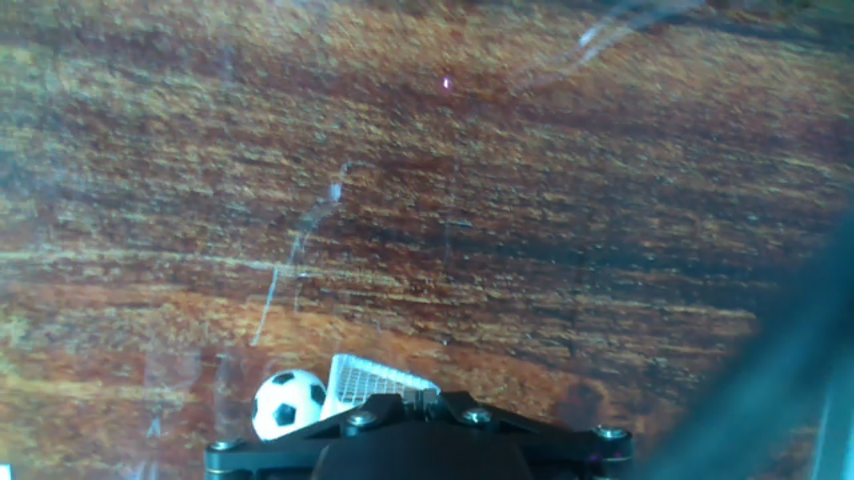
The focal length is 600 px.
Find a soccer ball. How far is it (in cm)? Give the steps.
Pixel: (291, 392)
Opposite edges: (253, 415), (323, 386)
Size in pixels = sqrt((323 - 253)^2 + (415 - 386)^2) = 76 px
True size: about 3.4 cm
Depth = focal length * true size / size in pixels = 600 * 3.4 / 76 = 26.8 cm
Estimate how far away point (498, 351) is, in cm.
31.9
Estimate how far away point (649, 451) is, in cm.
33.5
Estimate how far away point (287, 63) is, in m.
0.29
